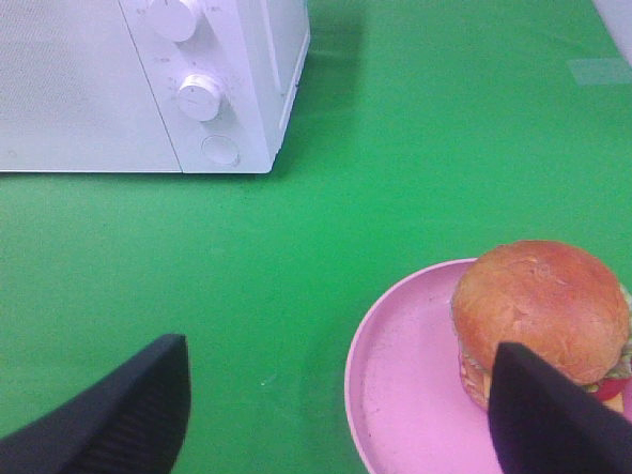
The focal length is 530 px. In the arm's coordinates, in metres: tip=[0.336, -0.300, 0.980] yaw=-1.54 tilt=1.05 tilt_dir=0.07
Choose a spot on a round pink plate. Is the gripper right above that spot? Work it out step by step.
Round pink plate: at (412, 397)
Spot straight below the gripper: below the picture
Gap right in the picture ~ 0.035 m
Gap up in the picture ~ 0.095 m
Picture right, in the arm's axes = (cos(yaw), sin(yaw)) = (cos(-1.54), sin(-1.54)) = (0.031, -1.000)
Picture up, in the arm's axes = (-sin(yaw), cos(yaw)) = (1.000, 0.031)
Move = gap right * picture right + gap up * picture up = 0.035 * (0.031, -1.000) + 0.095 * (1.000, 0.031) = (0.096, -0.032) m
Target = tip + move = (0.336, -0.300) + (0.096, -0.032) = (0.432, -0.332) m
Length of the move = sqrt(0.096**2 + (-0.032)**2) = 0.101 m
Lined up (within 0.02 m)? 0.101 >= 0.02, so no
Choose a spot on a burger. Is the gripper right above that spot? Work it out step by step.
Burger: at (540, 310)
Spot straight below the gripper: below the picture
Gap right in the picture ~ 0.102 m
Gap up in the picture ~ 0.102 m
Picture right, in the arm's axes = (cos(yaw), sin(yaw)) = (cos(-1.54), sin(-1.54)) = (0.031, -1.000)
Picture up, in the arm's axes = (-sin(yaw), cos(yaw)) = (1.000, 0.031)
Move = gap right * picture right + gap up * picture up = 0.102 * (0.031, -1.000) + 0.102 * (1.000, 0.031) = (0.105, -0.099) m
Target = tip + move = (0.336, -0.300) + (0.105, -0.099) = (0.441, -0.399) m
Length of the move = sqrt(0.105**2 + (-0.099)**2) = 0.144 m
Lined up (within 0.02 m)? 0.144 >= 0.02, so no
